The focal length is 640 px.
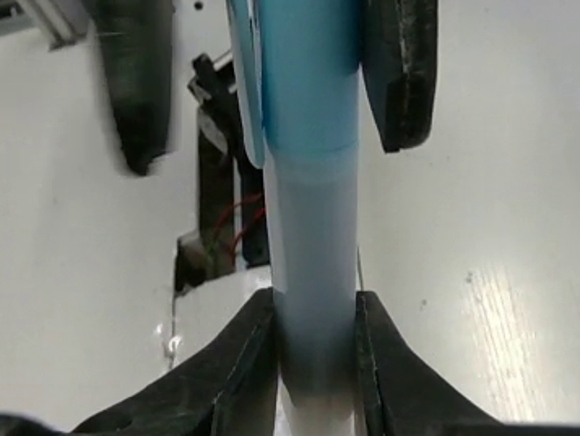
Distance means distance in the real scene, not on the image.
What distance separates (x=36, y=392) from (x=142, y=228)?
16.4cm

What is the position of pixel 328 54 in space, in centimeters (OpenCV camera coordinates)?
(0.6, -2.3, 8.9)

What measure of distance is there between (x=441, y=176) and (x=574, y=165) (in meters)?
0.11

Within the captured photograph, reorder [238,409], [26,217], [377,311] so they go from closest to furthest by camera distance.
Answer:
1. [238,409]
2. [377,311]
3. [26,217]

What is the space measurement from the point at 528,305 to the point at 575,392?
71 millimetres

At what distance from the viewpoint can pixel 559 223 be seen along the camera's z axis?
48.7 centimetres

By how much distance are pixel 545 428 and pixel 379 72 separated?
0.194 ft

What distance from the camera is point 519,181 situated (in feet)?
1.70

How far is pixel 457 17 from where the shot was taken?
0.64m

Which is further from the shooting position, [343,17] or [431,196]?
[431,196]

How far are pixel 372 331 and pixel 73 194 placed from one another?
582 millimetres

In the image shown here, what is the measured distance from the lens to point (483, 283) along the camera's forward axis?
478 mm

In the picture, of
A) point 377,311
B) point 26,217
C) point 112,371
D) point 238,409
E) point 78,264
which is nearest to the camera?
point 238,409

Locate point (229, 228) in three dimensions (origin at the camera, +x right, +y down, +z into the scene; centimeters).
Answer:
(-5.2, 0.9, 57.4)

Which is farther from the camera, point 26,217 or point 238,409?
point 26,217

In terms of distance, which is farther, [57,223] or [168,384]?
[57,223]

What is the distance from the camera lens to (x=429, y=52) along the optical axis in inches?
3.06

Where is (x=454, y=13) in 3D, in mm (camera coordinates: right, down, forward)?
(168, -209, 642)

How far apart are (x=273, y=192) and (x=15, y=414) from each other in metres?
0.51

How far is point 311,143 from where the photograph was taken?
9.8cm

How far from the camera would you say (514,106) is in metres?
0.56

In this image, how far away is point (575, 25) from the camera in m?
0.59

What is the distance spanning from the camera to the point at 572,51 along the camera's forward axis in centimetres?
57.6
